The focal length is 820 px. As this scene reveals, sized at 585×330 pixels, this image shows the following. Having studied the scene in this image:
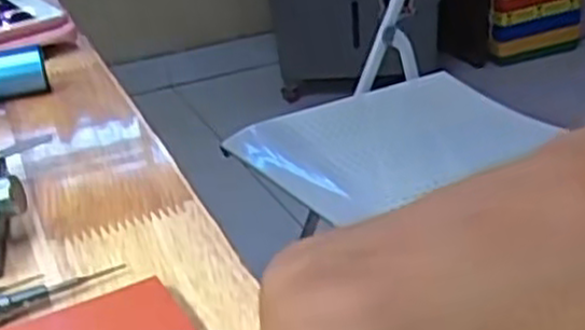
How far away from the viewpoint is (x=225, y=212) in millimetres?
1880

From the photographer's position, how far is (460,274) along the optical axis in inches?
5.78

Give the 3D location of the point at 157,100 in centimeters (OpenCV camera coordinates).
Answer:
(-35.2, -16.7, 215.4)

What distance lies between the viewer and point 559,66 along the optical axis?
2.200 metres

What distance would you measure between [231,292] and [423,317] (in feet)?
0.619

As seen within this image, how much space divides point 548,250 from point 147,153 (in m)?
0.314

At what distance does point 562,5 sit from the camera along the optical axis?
215.4cm

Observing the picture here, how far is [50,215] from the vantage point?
388 mm

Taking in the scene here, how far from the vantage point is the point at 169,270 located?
0.338 m

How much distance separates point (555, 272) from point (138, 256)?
23.2 cm

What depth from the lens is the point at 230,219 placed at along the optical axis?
6.137 feet

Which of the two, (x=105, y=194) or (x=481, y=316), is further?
(x=105, y=194)

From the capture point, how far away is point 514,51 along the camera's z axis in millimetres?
2182

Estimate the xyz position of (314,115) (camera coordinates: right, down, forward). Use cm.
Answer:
(3.0, -6.6, 112.1)

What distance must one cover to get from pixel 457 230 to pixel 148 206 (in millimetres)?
250

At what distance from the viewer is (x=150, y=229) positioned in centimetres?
36.9

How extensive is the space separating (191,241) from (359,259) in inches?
8.36

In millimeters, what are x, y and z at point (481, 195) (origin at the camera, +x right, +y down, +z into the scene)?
(39, 6, 166)

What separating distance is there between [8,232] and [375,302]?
26.9 cm
